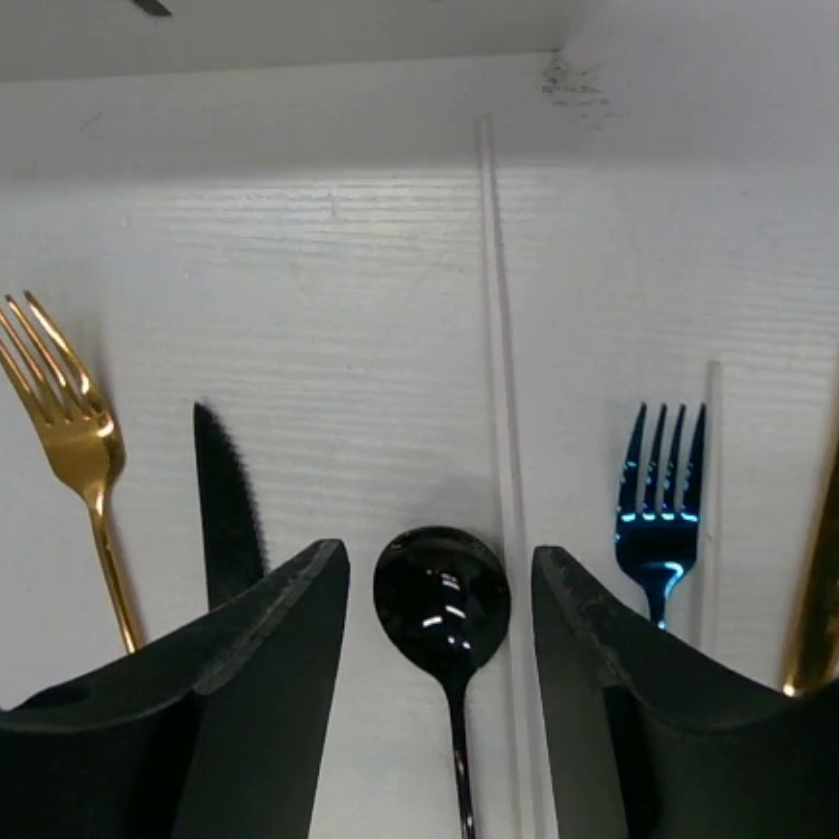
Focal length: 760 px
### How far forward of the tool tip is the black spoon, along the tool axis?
0.9 in

